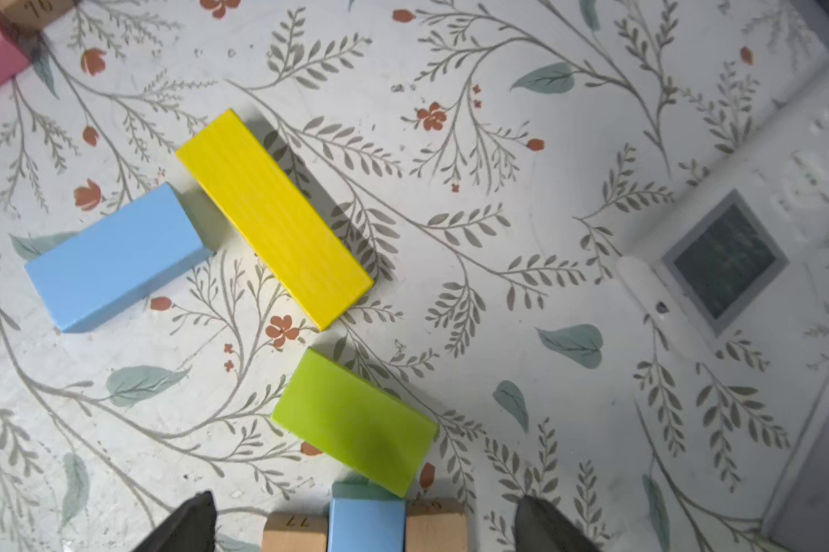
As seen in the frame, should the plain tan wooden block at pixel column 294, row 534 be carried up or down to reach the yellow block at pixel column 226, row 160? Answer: up
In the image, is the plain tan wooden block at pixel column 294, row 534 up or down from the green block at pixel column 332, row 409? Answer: down
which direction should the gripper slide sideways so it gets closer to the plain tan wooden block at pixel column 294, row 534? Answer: left
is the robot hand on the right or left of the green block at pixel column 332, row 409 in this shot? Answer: right
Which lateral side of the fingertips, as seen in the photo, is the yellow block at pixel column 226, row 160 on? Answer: left
